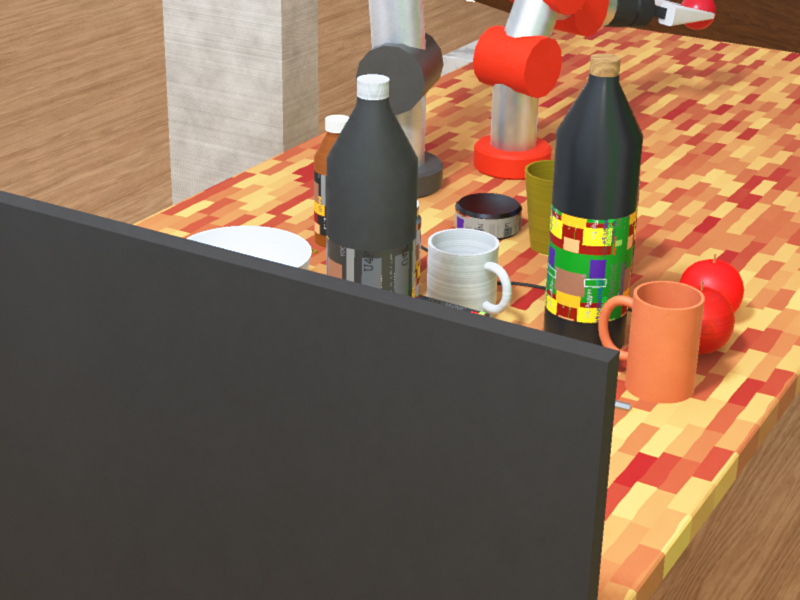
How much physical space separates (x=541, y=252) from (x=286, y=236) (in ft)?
1.057

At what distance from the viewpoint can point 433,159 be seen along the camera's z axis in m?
2.006

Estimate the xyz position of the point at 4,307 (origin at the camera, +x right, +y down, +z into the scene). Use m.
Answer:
(-0.332, 0.006, 1.234)

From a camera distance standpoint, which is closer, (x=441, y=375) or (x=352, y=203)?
(x=441, y=375)

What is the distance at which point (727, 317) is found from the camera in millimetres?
1526

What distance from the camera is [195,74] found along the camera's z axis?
3566mm

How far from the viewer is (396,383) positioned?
3.434 feet

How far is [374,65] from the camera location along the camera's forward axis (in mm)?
1898

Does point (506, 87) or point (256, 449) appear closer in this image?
point (256, 449)

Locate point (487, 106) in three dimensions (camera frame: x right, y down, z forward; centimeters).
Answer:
(14.0, -31.0, 235.1)

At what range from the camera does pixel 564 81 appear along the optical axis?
98.00 inches

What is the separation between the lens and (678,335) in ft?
4.680

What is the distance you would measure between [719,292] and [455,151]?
2.245 ft

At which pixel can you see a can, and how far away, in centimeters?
(489, 214), 182.2 centimeters

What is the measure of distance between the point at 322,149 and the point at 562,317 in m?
0.400

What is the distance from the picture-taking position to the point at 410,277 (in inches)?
56.53

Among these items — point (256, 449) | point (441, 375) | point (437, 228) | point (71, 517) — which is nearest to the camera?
point (441, 375)

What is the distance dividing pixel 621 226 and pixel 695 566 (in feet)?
4.281
